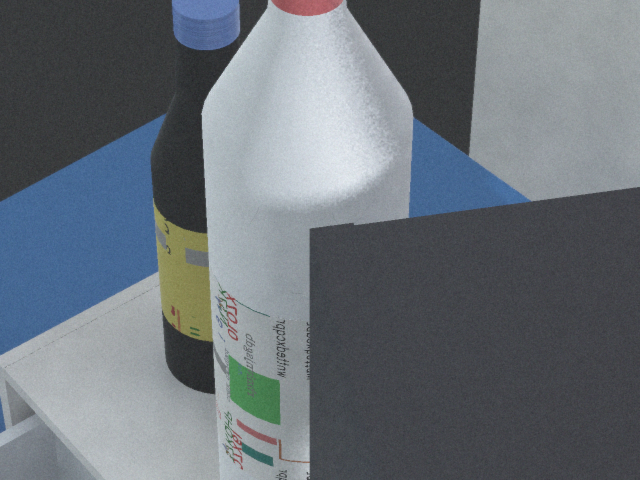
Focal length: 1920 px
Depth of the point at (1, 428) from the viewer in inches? 47
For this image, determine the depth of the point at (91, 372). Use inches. 40
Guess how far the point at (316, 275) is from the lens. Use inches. 20
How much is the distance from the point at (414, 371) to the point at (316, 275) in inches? 2
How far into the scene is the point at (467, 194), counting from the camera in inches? 53
